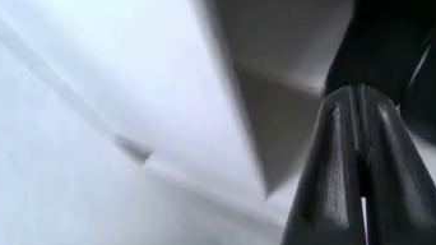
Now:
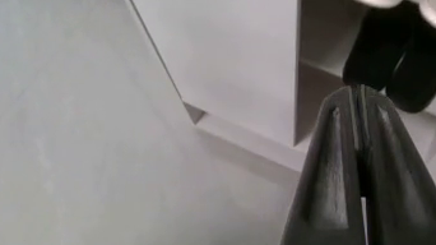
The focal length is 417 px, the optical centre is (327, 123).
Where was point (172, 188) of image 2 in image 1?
[111, 236]
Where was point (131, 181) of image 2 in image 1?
[59, 229]
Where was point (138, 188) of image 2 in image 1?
[66, 237]
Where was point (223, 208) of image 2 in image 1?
out of view
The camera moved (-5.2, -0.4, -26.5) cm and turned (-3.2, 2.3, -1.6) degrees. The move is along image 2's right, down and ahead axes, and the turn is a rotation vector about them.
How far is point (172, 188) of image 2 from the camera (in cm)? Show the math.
In image 1: (111, 236)
Lens distortion: small
Without the rotation = (111, 236) rotated by (3.2, -2.3, 1.6) degrees = (90, 207)
Disparity in x = 90 - 172 = -82 px
Pixels from centre = 90 - 327 = -237 px
Depth = (focal length * move right - pixels from centre * move ahead) / disparity = (417 * (-5.2) - (-237) * (-26.5)) / (-82) = (-2168.4 - 6280.5) / (-82) = -8448.9 / (-82) = 103.0 cm
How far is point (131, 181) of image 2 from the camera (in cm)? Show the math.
In image 1: (59, 229)
Lens distortion: small
Without the rotation = (59, 229) rotated by (3.2, -2.3, 1.6) degrees = (36, 199)
Disparity in x = 36 - 131 = -95 px
Pixels from centre = 36 - 327 = -291 px
Depth = (focal length * move right - pixels from centre * move ahead) / disparity = (417 * (-5.2) - (-291) * (-26.5)) / (-95) = (-2168.4 - 7711.5) / (-95) = -9879.9 / (-95) = 104.0 cm
